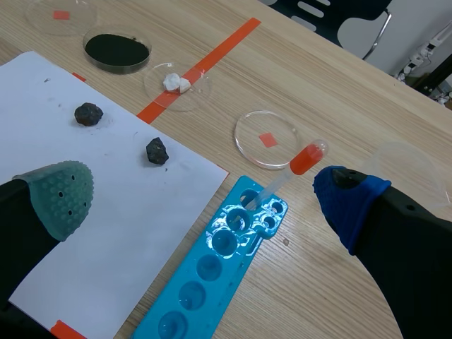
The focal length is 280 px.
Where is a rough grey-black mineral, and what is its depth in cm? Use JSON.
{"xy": [88, 114], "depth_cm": 30.2}
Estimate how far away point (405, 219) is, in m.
0.07
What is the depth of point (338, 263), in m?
0.30
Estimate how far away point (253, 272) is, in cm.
27.3
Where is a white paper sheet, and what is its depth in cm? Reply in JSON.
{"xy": [92, 280], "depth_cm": 23.7}
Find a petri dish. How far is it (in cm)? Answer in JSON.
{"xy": [267, 138], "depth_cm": 36.5}
